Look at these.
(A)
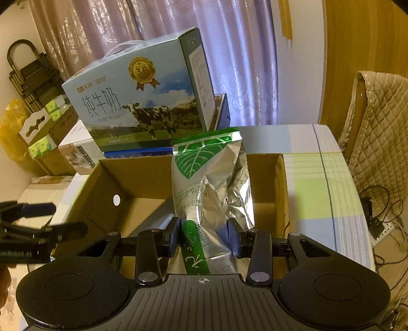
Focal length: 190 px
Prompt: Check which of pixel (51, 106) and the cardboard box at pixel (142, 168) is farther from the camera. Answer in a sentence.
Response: Checking pixel (51, 106) against the cardboard box at pixel (142, 168), the farther from the camera turns out to be pixel (51, 106).

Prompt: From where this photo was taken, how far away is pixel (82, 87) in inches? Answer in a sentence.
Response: The z-distance from the camera to pixel (82, 87) is 11.1 inches.

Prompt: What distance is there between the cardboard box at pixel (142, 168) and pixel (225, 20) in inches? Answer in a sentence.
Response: Pixel (225, 20) lies at a distance from the cardboard box at pixel (142, 168) of about 43.0 inches.

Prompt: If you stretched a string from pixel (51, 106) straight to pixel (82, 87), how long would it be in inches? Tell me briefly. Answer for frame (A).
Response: Straight-line distance, pixel (51, 106) to pixel (82, 87): 46.3 inches.

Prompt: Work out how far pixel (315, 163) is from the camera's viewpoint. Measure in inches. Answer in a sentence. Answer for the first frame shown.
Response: The depth at pixel (315, 163) is 14.8 inches.

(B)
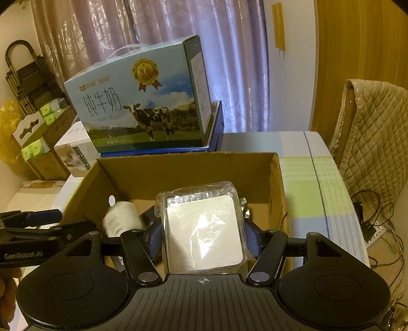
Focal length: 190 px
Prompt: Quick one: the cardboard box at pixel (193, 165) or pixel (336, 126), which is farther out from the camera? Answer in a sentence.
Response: For pixel (336, 126) versus the cardboard box at pixel (193, 165), the deeper object is pixel (336, 126).

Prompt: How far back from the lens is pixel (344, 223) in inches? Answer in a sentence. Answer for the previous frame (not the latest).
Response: The distance between the lens and pixel (344, 223) is 10.8 inches.

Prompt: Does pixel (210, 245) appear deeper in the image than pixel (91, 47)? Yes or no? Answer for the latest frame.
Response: no

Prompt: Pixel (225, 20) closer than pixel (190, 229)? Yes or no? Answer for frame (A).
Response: no

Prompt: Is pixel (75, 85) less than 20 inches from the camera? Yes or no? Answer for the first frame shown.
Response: yes

